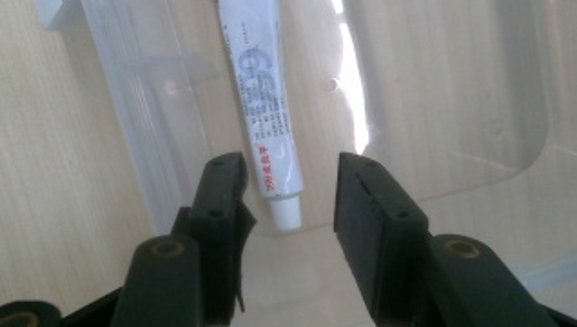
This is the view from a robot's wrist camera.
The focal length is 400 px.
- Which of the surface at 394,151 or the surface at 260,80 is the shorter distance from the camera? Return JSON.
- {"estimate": "surface at 260,80"}
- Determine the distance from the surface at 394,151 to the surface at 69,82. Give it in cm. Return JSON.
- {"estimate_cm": 17.5}
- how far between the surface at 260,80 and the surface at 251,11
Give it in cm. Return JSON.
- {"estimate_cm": 3.3}
